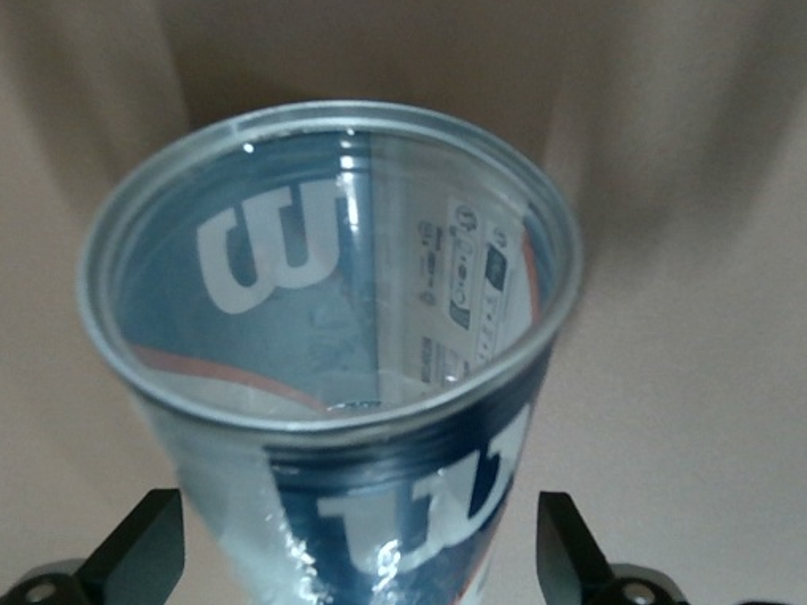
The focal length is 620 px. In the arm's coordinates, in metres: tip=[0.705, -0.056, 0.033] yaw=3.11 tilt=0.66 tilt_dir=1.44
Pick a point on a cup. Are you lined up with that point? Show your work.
Cup: pixel (328, 288)
Where the gripper would land, going straight down: (375, 405)
Gap right in the image ≈ -0.008 m
Gap up in the image ≈ 0.059 m
Image right, in the arm's axes = (cos(yaw), sin(yaw)) = (cos(3.11), sin(3.11)) = (-1.000, 0.032)
Image up, in the arm's axes = (-sin(yaw), cos(yaw)) = (-0.032, -1.000)
Move = gap right * image right + gap up * image up = -0.008 * (-1.000, 0.032) + 0.059 * (-0.032, -1.000) = (0.006, -0.059) m
Goal = tip + move = (0.705, -0.056) + (0.006, -0.059) = (0.711, -0.115) m
Distance to move = sqrt(0.006^2 + (-0.059)^2) = 0.059 m
Lined up (within 0.02 m)? 0.059 >= 0.02, so no
